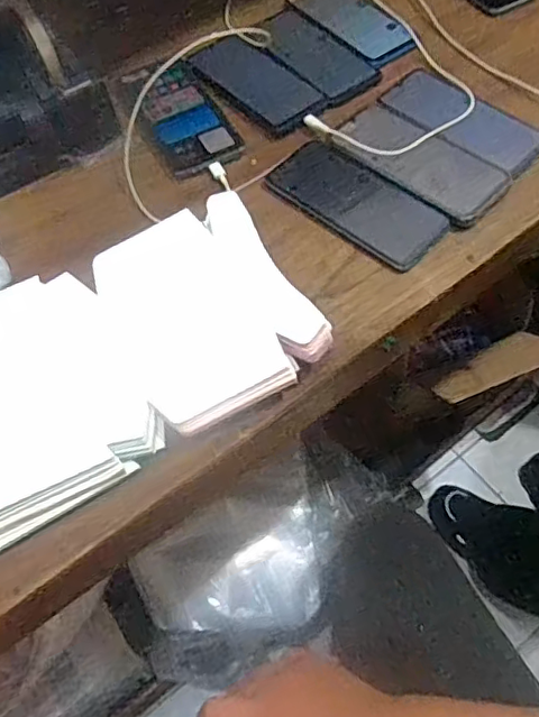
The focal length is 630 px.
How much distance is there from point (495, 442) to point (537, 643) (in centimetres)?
35.4

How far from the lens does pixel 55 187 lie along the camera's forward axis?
0.59 m

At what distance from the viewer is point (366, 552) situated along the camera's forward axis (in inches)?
35.64

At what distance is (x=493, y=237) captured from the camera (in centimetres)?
55.9

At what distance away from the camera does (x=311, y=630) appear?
0.83 meters

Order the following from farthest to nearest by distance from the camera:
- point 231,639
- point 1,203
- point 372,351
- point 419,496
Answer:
point 419,496 > point 372,351 > point 231,639 > point 1,203

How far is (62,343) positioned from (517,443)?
984 mm

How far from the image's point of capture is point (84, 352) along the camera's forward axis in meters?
0.49

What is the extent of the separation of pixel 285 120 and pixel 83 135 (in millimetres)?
200

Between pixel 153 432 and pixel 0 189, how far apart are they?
29.2 cm

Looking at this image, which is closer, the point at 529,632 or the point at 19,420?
the point at 19,420

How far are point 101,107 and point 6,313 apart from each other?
0.738ft

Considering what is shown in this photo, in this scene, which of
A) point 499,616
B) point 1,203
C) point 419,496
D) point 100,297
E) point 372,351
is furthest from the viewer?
point 419,496

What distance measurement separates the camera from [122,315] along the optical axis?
506 mm

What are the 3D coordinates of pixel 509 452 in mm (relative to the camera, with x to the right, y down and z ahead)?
(457, 179, 1238)

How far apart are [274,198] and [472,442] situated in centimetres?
85.7

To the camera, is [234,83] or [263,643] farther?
[263,643]

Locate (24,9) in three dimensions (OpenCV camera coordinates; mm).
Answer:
(-231, -329, 571)

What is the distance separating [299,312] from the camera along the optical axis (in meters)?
0.48

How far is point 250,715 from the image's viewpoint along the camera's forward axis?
428 millimetres

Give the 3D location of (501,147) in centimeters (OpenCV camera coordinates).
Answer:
(21.7, -19.8, 59.2)

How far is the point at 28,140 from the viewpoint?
57.0cm

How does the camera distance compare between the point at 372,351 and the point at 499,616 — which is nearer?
the point at 372,351
